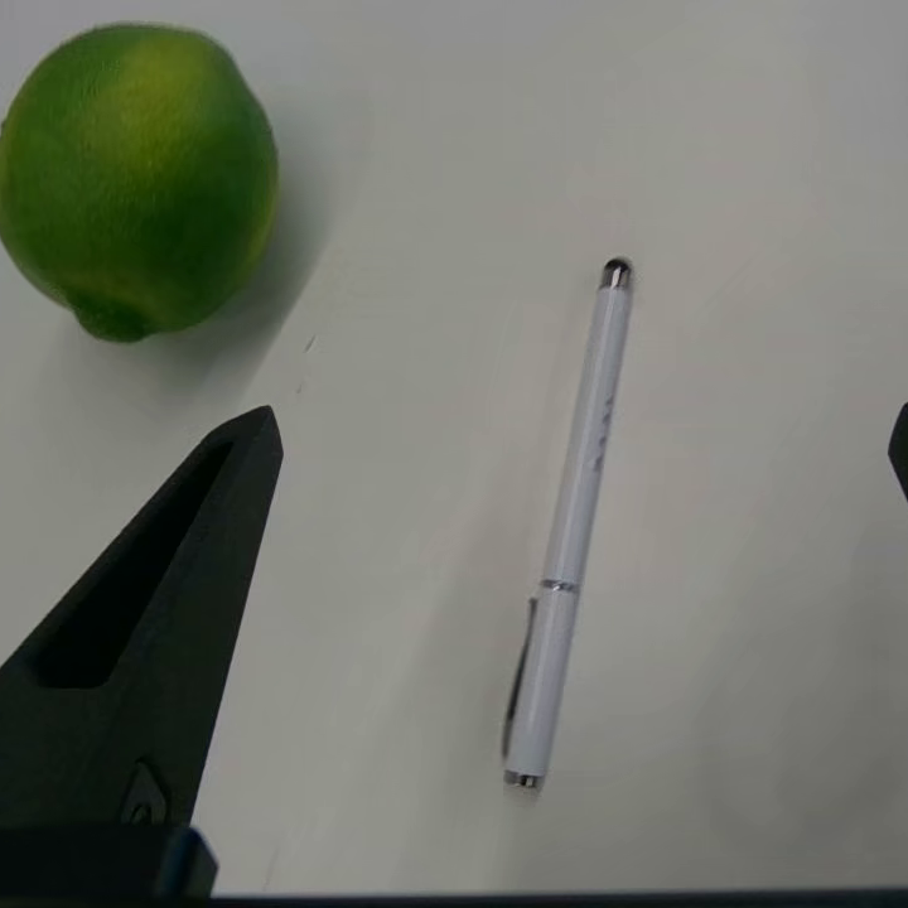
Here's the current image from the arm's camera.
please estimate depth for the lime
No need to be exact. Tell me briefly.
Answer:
Looks like 19 cm.
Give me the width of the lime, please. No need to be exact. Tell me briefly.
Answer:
7 cm or so.
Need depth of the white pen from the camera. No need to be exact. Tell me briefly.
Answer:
20 cm.
